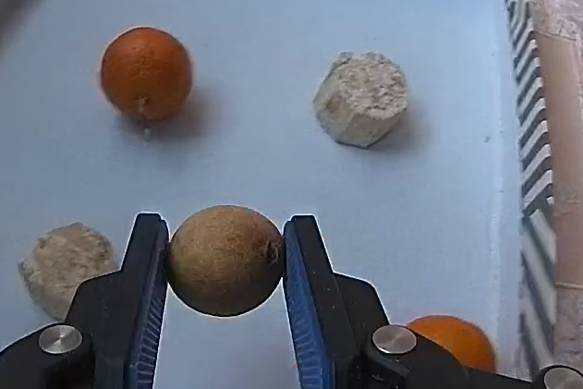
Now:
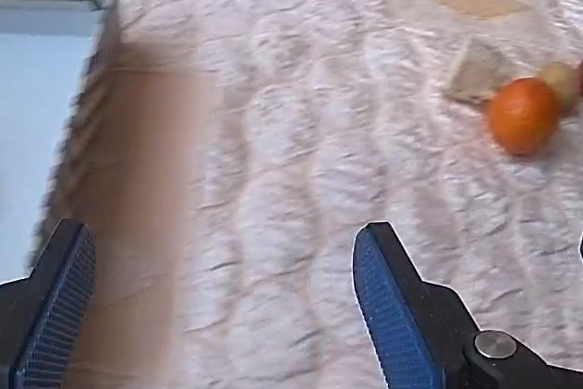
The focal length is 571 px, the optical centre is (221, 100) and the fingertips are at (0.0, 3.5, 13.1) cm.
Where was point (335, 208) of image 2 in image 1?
out of view
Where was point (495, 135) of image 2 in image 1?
out of view
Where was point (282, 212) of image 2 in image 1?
out of view
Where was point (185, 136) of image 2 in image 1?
[567, 88]
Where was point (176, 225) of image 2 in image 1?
[580, 161]
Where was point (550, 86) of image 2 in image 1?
out of view
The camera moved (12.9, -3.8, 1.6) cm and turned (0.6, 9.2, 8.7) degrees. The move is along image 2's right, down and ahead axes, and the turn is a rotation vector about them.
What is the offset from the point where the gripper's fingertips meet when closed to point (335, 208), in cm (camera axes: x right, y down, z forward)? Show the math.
Same point in image 1: out of view, so can't triangulate
Estimated depth ≈ 20.9 cm
Right of the camera ≈ 4.3 cm
Down from the camera ≈ 4.1 cm
From the fingertips = (right, down, depth) − fingertips = (4.3, 4.1, 20.9) − (0.0, 3.5, 13.1) = (4.3, 0.6, 7.8) cm
Between the fingers? no
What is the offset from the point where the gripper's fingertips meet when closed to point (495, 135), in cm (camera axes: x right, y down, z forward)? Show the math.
Same point in image 1: out of view, so can't triangulate
Estimated depth ≈ 22.4 cm
Right of the camera ≈ 11.7 cm
Down from the camera ≈ 1.5 cm
From the fingertips = (right, down, depth) − fingertips = (11.7, 1.5, 22.4) − (0.0, 3.5, 13.1) = (11.7, -2.0, 9.3) cm
Between the fingers? no
